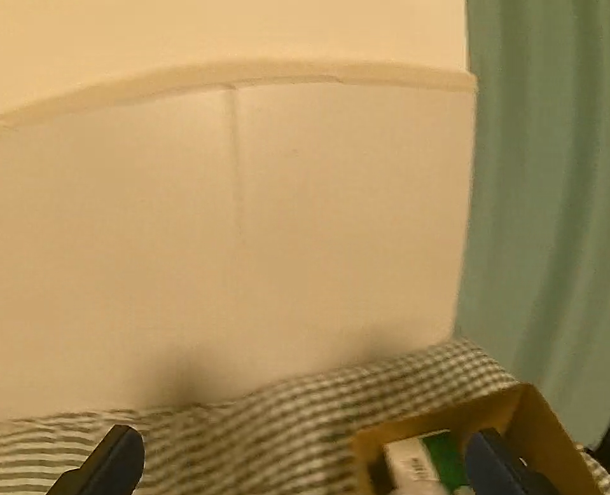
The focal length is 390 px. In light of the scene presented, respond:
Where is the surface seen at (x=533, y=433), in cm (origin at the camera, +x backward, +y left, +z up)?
(-35.8, -26.8, -20.3)

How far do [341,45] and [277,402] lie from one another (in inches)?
18.10

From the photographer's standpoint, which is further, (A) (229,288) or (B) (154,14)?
(A) (229,288)

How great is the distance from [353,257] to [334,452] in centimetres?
25.5

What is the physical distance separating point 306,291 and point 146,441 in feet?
0.98

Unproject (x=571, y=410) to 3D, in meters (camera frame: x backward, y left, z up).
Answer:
(-0.953, -0.855, -0.476)

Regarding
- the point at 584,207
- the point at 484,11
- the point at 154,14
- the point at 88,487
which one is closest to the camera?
the point at 88,487

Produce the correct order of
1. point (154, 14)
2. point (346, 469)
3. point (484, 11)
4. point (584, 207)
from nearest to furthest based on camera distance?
point (154, 14) → point (346, 469) → point (484, 11) → point (584, 207)

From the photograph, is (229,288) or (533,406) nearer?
(533,406)

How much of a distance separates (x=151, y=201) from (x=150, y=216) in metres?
0.02

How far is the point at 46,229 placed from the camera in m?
0.40

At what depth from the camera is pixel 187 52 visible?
0.38m

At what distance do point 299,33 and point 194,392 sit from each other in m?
0.50

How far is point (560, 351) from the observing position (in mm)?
820

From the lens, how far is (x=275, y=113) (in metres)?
0.43

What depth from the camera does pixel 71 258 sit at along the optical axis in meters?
0.42

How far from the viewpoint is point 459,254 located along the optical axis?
57.4cm

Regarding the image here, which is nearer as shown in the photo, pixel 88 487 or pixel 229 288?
pixel 88 487

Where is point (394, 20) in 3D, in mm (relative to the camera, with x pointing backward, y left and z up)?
(-431, -110, 294)

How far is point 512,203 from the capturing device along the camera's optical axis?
655 mm

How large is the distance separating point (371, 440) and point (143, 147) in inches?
15.77

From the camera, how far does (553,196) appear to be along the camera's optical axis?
682 millimetres

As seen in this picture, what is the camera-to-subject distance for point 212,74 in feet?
1.30
